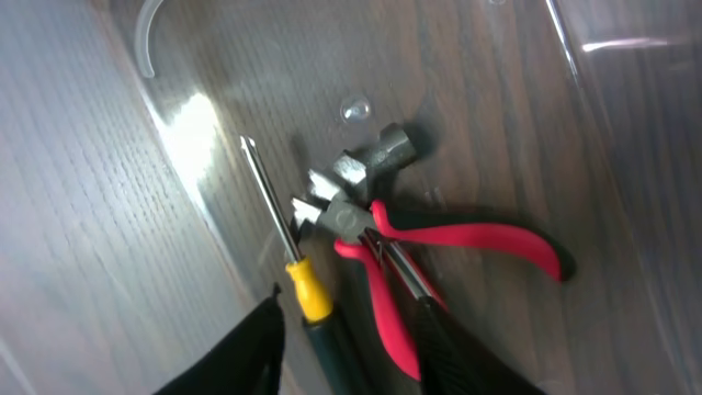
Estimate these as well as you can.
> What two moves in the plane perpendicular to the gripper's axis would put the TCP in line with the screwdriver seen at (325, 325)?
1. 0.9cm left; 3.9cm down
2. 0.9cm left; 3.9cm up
1. 0.9cm left; 3.9cm down
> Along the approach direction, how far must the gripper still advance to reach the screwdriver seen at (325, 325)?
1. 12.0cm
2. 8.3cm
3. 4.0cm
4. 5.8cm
3. 4.0cm
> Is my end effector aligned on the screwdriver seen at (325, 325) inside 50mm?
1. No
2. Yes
2. Yes
